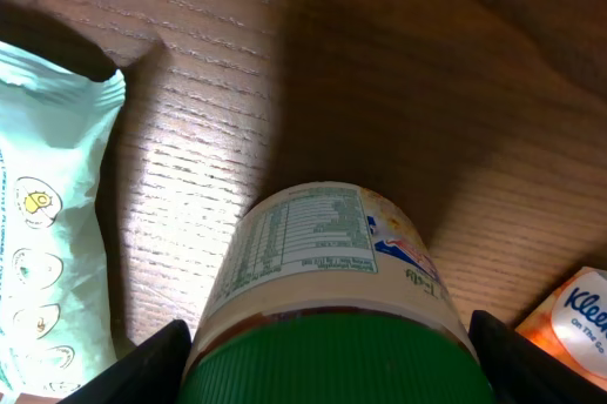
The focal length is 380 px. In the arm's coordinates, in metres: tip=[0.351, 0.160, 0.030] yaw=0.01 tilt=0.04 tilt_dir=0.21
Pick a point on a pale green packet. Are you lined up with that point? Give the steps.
Pale green packet: at (35, 113)
Spot straight below the gripper: (317, 257)
Error right in the image ≈ -0.067 m
Error up in the image ≈ 0.055 m
Image right, in the arm's axes = (cos(yaw), sin(yaw)) = (cos(0.01), sin(0.01)) = (1.000, 0.010)
Image up, in the arm's axes = (-sin(yaw), cos(yaw)) = (-0.010, 1.000)
Move = error right * image right + error up * image up = -0.067 * (1.000, 0.010) + 0.055 * (-0.010, 1.000) = (-0.068, 0.054) m
New position = tip + move = (0.351, 0.160) + (-0.068, 0.054) = (0.283, 0.214) m
Length of the move = sqrt((-0.068)^2 + 0.054^2) = 0.087 m
Lined up (within 0.02 m)? 0.087 >= 0.02, so no
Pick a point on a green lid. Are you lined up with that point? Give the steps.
Green lid: at (319, 368)
Spot straight below the gripper: (317, 257)
Error right in the image ≈ -0.002 m
Error up in the image ≈ 0.022 m (measured in the arm's xy plane; from this camera angle, the point appears below the landing spot)
Image right, in the arm's axes = (cos(yaw), sin(yaw)) = (cos(0.01), sin(0.01)) = (1.000, 0.010)
Image up, in the arm's axes = (-sin(yaw), cos(yaw)) = (-0.010, 1.000)
Move = error right * image right + error up * image up = -0.002 * (1.000, 0.010) + 0.022 * (-0.010, 1.000) = (-0.002, 0.022) m
New position = tip + move = (0.351, 0.160) + (-0.002, 0.022) = (0.349, 0.182) m
Length of the move = sqrt((-0.002)^2 + 0.022^2) = 0.022 m
Lined up (within 0.02 m)? 0.022 >= 0.02, so no
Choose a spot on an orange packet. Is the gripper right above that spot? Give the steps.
Orange packet: at (597, 324)
Spot straight below the gripper: (317, 257)
Error right in the image ≈ 0.088 m
Error up in the image ≈ -0.011 m
Image right, in the arm's axes = (cos(yaw), sin(yaw)) = (cos(0.01), sin(0.01)) = (1.000, 0.010)
Image up, in the arm's axes = (-sin(yaw), cos(yaw)) = (-0.010, 1.000)
Move = error right * image right + error up * image up = 0.088 * (1.000, 0.010) + (-0.011) * (-0.010, 1.000) = (0.088, -0.010) m
New position = tip + move = (0.351, 0.160) + (0.088, -0.010) = (0.439, 0.150) m
Length of the move = sqrt(0.088^2 + (-0.010)^2) = 0.089 m
Lined up (within 0.02 m)? 0.089 >= 0.02, so no
